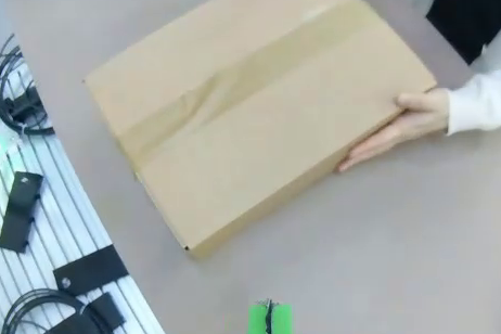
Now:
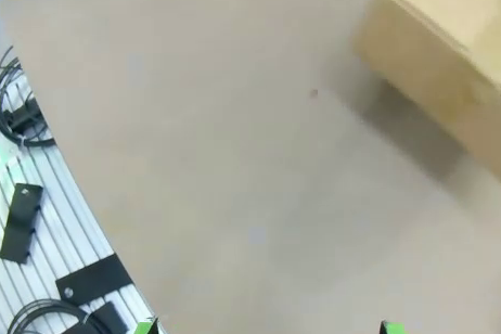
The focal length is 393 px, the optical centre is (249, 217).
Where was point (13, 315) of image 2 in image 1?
[10, 304]
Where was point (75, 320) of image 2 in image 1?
[72, 311]
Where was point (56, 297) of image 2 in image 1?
[54, 287]
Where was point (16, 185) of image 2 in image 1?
[16, 174]
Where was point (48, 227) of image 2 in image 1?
[47, 216]
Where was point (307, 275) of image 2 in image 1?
[307, 271]
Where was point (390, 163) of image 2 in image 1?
[396, 156]
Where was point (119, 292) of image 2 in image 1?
[117, 283]
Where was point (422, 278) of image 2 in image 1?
[426, 276]
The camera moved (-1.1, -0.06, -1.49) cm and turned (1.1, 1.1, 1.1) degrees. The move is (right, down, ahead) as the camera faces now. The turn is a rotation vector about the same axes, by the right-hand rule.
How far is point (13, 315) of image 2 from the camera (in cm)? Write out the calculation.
In image 1: (10, 304)
Lens distortion: too large to triangulate
Estimated depth ≈ 62.6 cm
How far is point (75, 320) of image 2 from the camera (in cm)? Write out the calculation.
In image 1: (72, 311)
Lens distortion: too large to triangulate
Estimated depth ≈ 61.8 cm
